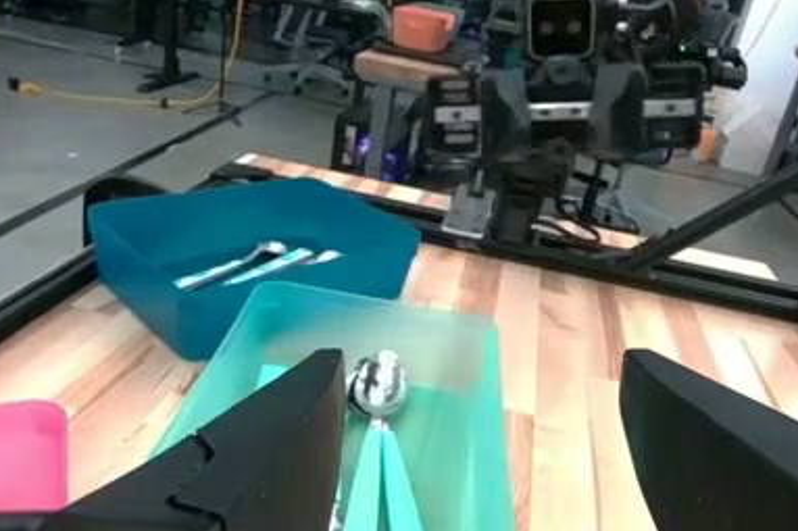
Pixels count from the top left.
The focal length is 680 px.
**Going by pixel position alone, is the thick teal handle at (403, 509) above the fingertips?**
no

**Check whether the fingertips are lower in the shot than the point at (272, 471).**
no

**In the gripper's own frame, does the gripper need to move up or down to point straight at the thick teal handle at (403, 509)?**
down

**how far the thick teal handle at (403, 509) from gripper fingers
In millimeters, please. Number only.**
316

